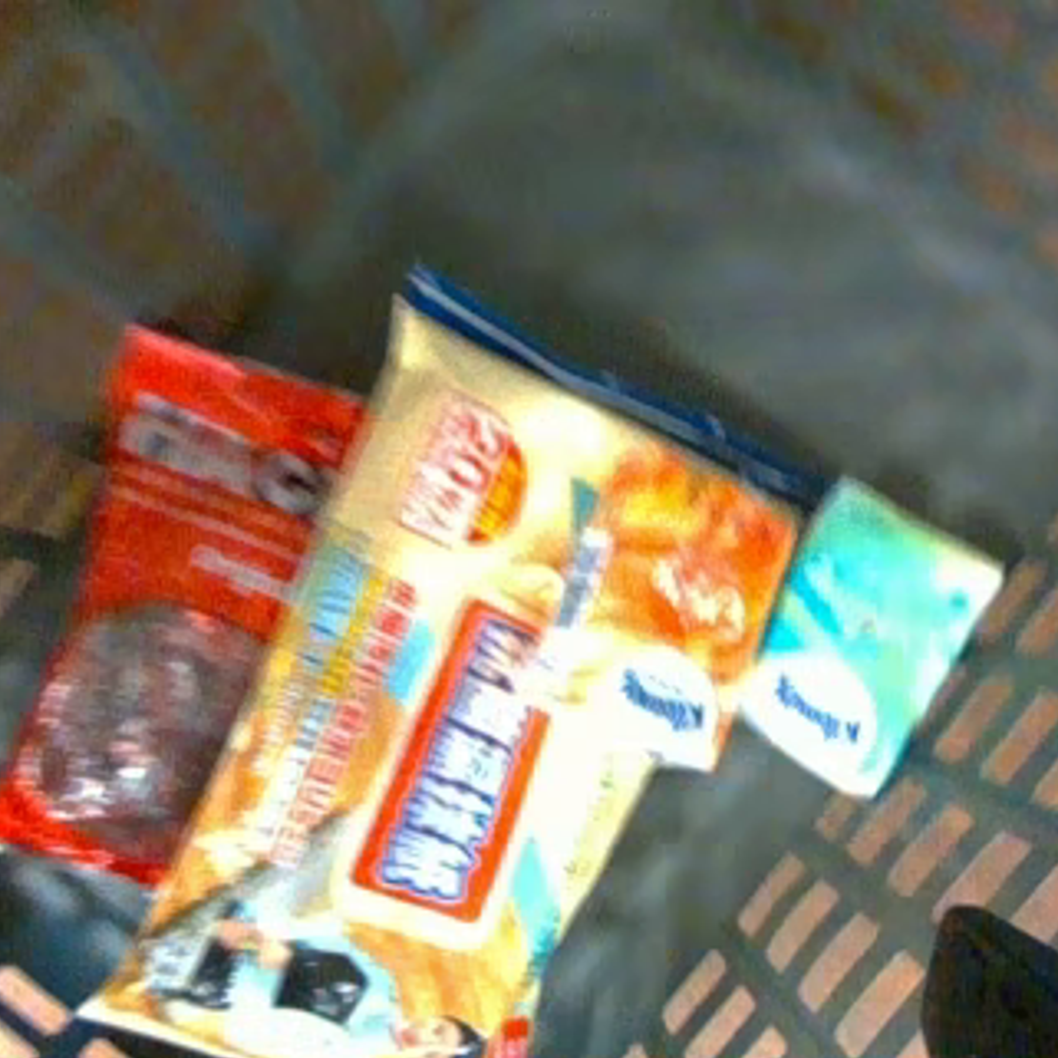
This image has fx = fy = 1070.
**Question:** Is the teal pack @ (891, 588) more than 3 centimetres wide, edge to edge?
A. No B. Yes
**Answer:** B

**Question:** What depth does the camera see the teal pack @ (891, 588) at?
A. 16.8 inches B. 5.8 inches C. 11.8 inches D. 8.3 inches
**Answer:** C

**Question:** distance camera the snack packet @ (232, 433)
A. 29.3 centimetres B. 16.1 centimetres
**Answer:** A

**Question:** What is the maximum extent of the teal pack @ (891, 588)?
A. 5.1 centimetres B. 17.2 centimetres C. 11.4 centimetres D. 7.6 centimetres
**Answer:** D

